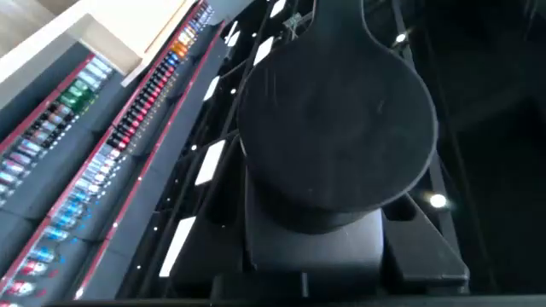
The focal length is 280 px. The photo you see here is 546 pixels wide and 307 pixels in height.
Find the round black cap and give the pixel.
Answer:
[336,145]

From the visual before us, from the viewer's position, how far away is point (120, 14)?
2.789 feet

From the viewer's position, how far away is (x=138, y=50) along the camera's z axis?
0.837m
